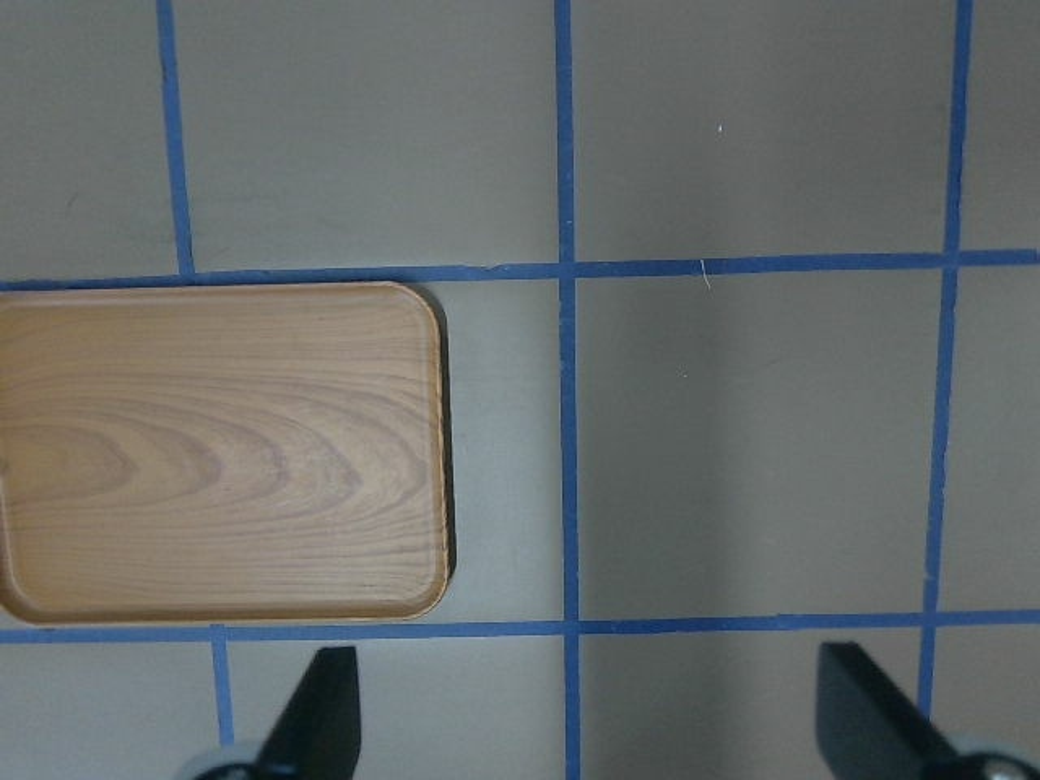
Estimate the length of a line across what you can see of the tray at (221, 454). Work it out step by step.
Actual span ≈ 22.5 cm
Edges: (220, 287), (225, 619)
Span in pixels = sqrt((225 - 220)^2 + (619 - 287)^2) = 332 px
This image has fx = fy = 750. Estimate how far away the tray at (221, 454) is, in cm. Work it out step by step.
Depth = focal length * actual span / span in pixels = 750 * 22.5 / 332 = 50.8 cm
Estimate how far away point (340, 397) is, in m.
0.491
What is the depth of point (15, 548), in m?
0.509
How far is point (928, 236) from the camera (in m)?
0.473
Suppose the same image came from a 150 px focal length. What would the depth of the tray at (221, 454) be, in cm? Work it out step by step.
Depth = focal length * actual span / span in pixels = 150 * 22.5 / 332 = 10.2 cm
